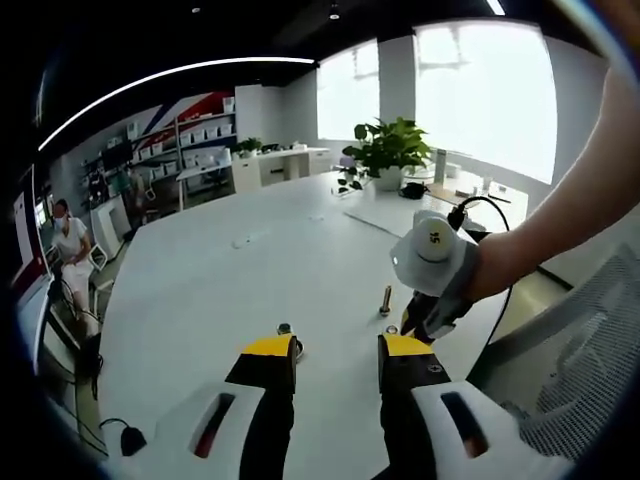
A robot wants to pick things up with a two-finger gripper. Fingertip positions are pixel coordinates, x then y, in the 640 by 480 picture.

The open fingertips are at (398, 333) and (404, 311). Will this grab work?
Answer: No

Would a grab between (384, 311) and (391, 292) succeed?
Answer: Yes

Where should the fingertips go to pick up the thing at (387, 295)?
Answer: [[374, 300], [398, 301]]

